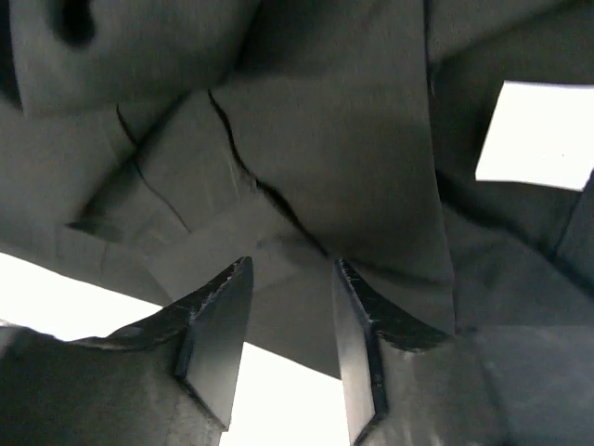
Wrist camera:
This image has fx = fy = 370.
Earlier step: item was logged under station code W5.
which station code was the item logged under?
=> The item was logged under station code W5.
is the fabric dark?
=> Yes, it's dark.
Checking: how far is the white tag at (534, 135) from my camera right now? [centimetres] Answer in JSON.
=> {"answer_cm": 10.8}
How far off is point (266, 107) from whoever took this picture? [centimetres] Answer in JSON.
=> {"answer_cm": 13.3}
how much farther is point (329, 374) compared to point (365, 64)
[centimetres] Answer in JSON.
=> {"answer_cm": 10.3}
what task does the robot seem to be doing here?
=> It seems to be handling or picking up a dark garment or piece of fabric.
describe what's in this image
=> Two dark gripper fingers are over rumpled dark fabric with visible seams and a white patch at the right, on a white surface.
